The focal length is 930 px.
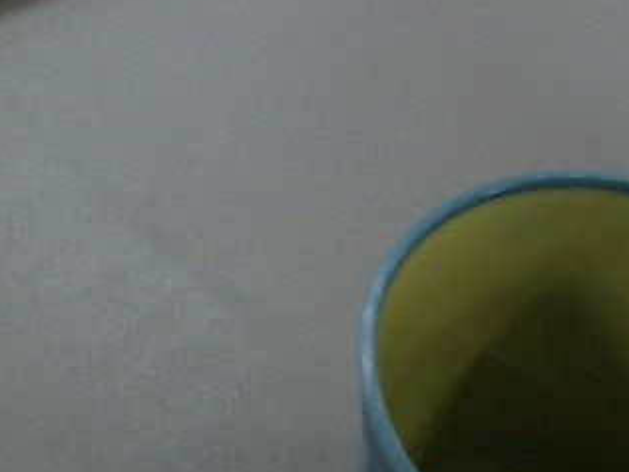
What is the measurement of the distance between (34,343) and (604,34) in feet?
0.794

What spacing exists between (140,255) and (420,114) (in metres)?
0.111

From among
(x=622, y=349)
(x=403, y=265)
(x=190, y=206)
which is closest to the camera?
(x=403, y=265)

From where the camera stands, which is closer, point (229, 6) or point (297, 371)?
point (297, 371)

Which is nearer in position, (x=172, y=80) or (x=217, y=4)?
(x=172, y=80)

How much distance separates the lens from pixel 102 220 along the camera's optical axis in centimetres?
29.0

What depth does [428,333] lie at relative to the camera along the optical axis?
0.179m

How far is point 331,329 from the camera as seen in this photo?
262mm

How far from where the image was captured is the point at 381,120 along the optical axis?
32.4 cm

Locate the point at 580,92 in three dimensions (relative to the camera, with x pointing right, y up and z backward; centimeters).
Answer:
(9.8, 5.4, -33.8)

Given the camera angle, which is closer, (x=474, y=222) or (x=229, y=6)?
(x=474, y=222)

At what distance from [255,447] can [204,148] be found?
0.114m

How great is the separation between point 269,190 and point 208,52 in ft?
0.241

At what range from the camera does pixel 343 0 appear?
1.221 feet

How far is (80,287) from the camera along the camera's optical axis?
10.72 inches

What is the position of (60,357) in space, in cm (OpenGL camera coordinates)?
(-6.7, -3.2, -25.6)

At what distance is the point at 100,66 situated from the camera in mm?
339

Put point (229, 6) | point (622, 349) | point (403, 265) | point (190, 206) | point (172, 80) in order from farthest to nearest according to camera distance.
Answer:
point (229, 6), point (172, 80), point (190, 206), point (622, 349), point (403, 265)

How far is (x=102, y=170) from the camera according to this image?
0.998 ft

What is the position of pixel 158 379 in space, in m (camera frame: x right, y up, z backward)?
(-0.041, -0.038, -0.251)

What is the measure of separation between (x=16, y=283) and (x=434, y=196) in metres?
0.127

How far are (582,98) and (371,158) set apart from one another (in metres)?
0.087

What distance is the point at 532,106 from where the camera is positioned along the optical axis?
1.088 feet
